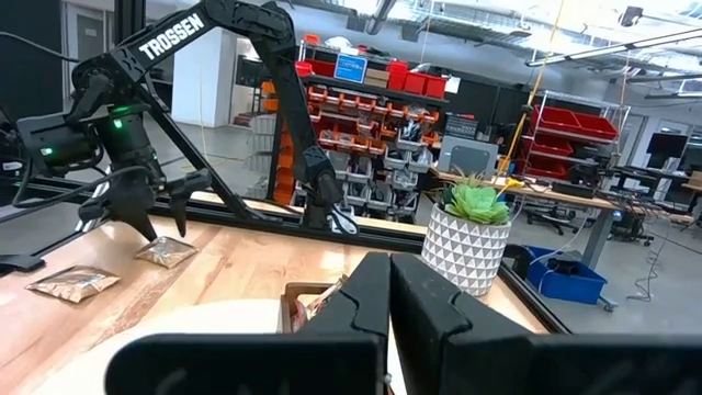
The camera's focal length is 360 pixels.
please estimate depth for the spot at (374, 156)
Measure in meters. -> 2.26 m
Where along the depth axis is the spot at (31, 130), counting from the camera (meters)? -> 0.43 m
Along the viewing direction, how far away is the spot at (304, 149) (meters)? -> 0.64 m
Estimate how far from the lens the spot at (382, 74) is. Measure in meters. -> 2.14 m
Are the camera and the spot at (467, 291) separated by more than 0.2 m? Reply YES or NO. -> YES
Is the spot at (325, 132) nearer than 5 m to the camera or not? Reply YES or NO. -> YES
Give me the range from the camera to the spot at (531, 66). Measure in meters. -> 4.66 m
